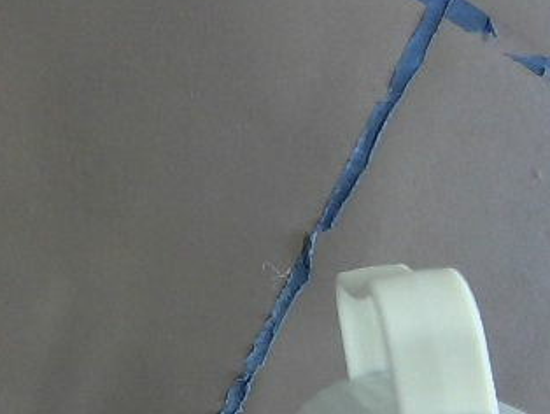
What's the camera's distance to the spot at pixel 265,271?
330 mm
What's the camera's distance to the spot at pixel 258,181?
320 mm
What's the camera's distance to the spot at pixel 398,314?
168 mm
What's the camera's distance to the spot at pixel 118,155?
299 mm
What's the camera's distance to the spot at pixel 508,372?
382 mm
